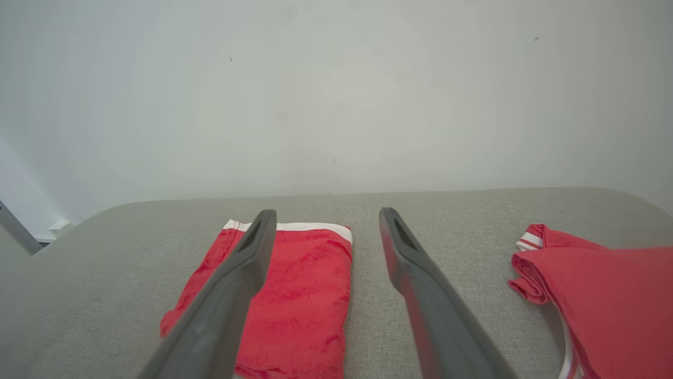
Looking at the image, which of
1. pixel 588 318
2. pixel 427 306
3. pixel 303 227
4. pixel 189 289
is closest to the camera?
pixel 427 306

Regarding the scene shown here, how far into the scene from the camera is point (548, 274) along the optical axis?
0.662 feet

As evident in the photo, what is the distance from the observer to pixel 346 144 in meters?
0.575

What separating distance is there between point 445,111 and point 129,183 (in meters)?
0.907

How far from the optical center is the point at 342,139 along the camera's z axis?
57.2 centimetres

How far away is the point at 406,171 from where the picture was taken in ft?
1.903

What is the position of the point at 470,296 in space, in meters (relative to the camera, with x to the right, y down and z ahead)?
(0.125, 0.082, 0.236)

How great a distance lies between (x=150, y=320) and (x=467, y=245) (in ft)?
1.181

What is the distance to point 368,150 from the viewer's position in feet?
1.879

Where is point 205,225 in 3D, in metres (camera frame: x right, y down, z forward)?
(-0.213, 0.027, 0.415)

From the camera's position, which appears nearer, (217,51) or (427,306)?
(427,306)

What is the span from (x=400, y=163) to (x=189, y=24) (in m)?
0.525

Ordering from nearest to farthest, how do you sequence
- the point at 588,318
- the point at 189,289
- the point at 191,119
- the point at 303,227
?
the point at 588,318 < the point at 189,289 < the point at 303,227 < the point at 191,119

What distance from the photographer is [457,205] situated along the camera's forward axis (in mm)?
369

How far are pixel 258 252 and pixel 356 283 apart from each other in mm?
198

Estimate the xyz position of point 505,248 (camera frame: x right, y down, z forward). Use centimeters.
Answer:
(18.7, 4.4, 28.0)

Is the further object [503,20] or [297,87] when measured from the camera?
[297,87]

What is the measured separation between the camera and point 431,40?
17.46 inches

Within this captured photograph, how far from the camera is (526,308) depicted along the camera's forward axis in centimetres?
21.8

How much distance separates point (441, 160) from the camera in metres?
0.552

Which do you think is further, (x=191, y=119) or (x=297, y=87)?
(x=191, y=119)

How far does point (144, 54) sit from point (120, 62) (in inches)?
3.07

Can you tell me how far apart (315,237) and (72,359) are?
28.0cm
